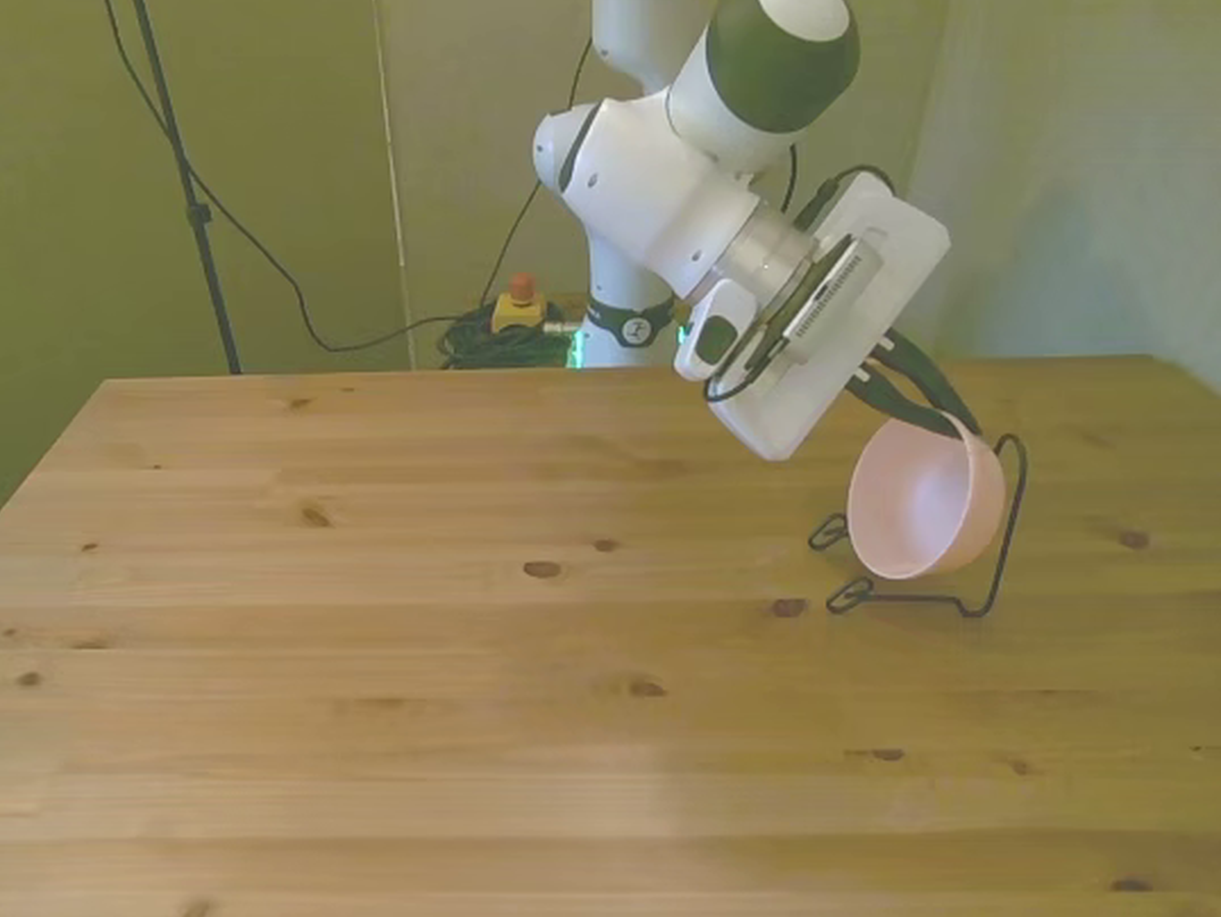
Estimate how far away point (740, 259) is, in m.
0.59
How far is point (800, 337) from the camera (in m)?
0.62
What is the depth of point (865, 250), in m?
0.62
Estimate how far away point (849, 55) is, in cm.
56.0
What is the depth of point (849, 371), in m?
0.62
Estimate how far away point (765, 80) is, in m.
0.55
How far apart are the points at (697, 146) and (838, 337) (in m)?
0.16
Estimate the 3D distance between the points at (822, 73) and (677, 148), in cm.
9.9
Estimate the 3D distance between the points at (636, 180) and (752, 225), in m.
0.08
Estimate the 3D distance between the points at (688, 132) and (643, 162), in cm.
5.5
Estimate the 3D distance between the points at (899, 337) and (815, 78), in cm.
18.5
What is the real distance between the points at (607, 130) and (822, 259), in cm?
17.1
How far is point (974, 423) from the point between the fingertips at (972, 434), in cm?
1.4
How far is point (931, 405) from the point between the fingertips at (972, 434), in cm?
4.1
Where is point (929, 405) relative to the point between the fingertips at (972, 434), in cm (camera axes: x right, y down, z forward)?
-3.5, -2.0, -1.0
